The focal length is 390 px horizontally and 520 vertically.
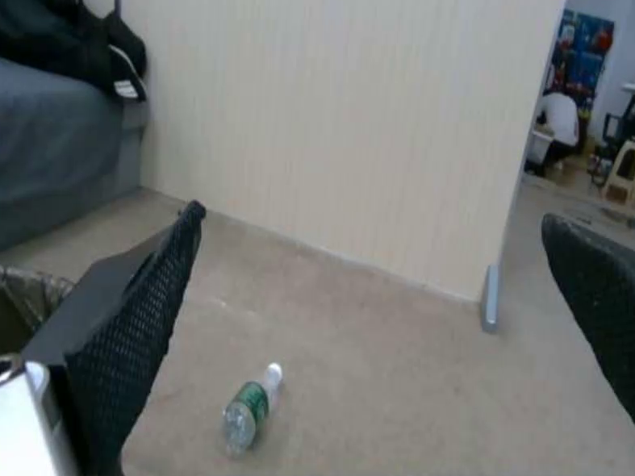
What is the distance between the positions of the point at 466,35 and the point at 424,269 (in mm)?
536

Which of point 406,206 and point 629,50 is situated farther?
point 629,50

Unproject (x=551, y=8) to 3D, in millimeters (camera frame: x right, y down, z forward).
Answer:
(629, -464, 1004)

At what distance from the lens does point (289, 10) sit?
1158 mm

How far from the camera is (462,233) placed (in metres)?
1.183

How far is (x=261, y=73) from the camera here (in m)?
1.218

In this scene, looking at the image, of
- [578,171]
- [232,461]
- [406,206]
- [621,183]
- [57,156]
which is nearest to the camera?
[232,461]

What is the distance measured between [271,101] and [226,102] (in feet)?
0.490

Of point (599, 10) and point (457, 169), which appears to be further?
point (599, 10)

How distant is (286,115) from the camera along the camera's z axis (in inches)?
48.44

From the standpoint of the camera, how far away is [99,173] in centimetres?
115.2

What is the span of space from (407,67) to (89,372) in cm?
115.9

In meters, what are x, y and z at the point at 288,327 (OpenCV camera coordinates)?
(-0.066, 0.156, 0.921)

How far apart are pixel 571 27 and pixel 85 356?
21.659 feet

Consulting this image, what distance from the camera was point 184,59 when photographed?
126.3 cm

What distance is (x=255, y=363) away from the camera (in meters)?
0.804

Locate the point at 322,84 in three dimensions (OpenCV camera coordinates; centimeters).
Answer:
(1.5, -34.8, 118.5)

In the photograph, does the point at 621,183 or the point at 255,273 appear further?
the point at 621,183

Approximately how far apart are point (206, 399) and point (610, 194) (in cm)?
425.3

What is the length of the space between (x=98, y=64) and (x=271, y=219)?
58.4 cm

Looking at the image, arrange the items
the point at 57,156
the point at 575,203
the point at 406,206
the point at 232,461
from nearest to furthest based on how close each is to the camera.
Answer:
the point at 232,461 < the point at 57,156 < the point at 406,206 < the point at 575,203

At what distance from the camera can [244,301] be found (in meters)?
0.979

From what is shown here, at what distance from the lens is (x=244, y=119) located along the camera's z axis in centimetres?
126.4
